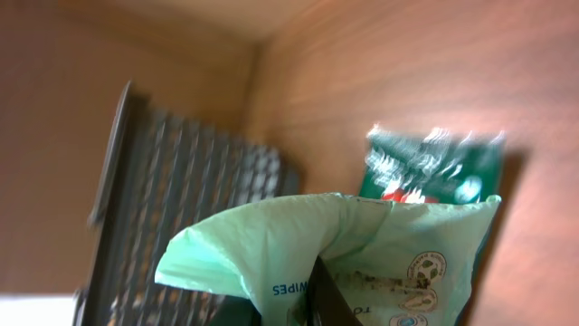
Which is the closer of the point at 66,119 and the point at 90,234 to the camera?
the point at 66,119

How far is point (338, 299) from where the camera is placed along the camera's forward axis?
0.07m

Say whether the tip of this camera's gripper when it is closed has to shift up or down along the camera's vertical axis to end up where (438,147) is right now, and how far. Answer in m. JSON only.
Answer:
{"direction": "up", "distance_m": 0.048}

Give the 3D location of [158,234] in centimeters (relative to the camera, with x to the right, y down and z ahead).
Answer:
(-16.8, 9.6, 38.4)

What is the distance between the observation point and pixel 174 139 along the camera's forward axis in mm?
390

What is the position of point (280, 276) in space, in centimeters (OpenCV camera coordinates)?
(-0.2, 2.9, 7.5)

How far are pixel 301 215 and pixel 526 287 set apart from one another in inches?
8.26

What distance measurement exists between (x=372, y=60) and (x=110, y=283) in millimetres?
440

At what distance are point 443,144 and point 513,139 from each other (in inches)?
2.04

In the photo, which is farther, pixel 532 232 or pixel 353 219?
pixel 532 232

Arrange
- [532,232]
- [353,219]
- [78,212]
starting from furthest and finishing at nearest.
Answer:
[78,212], [532,232], [353,219]

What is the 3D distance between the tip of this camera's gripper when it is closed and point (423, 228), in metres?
0.05

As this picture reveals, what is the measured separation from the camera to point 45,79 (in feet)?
2.23

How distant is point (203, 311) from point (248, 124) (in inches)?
18.60

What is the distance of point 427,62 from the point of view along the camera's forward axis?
311 mm

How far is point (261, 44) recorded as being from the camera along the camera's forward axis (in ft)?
2.66

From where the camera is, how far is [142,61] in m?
0.76

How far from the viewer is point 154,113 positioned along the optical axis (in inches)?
14.92

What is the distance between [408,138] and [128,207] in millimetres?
337

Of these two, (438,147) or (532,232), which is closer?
(532,232)

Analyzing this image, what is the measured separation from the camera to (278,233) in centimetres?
7.8

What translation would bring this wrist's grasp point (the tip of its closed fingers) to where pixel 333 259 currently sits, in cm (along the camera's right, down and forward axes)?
(1.6, -0.2, 0.5)

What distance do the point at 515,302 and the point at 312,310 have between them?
0.21 m

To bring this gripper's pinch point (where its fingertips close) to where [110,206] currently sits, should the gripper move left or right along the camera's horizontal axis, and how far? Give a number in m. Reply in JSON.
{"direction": "left", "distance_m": 0.211}

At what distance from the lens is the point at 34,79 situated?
0.67 meters

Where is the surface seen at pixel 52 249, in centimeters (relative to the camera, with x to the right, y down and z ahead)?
(-59.3, 22.1, 73.3)

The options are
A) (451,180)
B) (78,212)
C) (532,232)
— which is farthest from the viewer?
(78,212)
